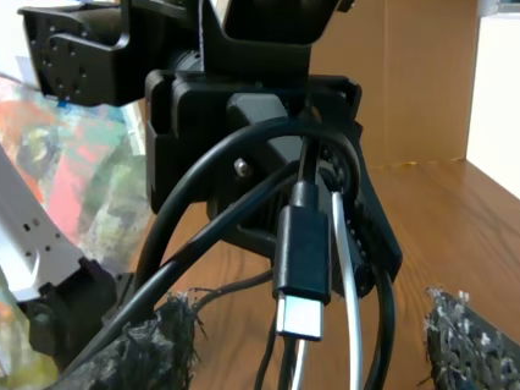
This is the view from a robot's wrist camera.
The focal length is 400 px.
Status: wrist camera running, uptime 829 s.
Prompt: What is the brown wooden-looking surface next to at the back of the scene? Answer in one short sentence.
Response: It is next to an upright tan panel that looks like cardboard.

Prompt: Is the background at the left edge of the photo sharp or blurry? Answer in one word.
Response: Blurry

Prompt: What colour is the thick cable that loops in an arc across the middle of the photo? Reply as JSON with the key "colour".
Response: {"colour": "black"}

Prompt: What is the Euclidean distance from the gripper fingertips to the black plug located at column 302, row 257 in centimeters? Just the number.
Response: 2.0

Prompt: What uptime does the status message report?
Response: 829 s

